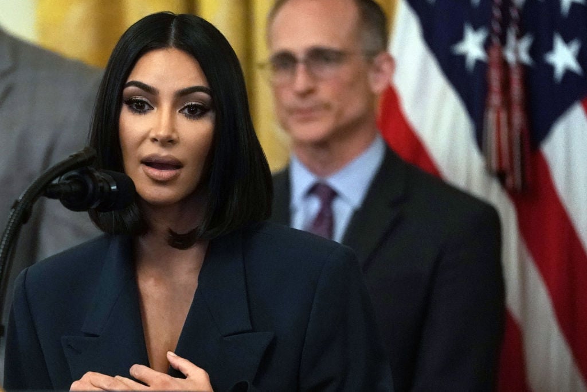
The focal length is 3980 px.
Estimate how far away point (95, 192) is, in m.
4.201
